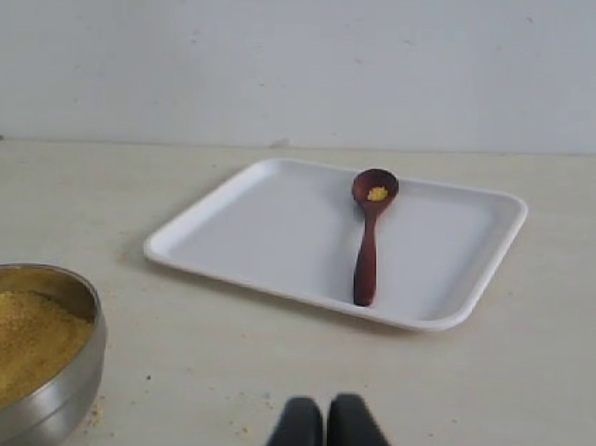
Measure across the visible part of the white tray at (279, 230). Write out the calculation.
True size ≈ 26.0 cm
Edge pixels: (177, 216), (497, 267)
Size in the image = √((497 − 177)² + (267 − 216)²) = 324 px
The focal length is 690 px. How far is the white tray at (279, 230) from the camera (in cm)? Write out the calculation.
Distance from the camera = focal length × true size ÷ size in the image = 690 × 26.0 ÷ 324 = 55.4 cm
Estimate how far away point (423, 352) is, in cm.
42.5
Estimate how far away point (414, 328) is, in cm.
43.5
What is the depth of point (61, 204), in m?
0.632
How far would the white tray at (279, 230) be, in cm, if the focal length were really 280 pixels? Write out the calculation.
Distance from the camera = focal length × true size ÷ size in the image = 280 × 26.0 ÷ 324 = 22.5 cm
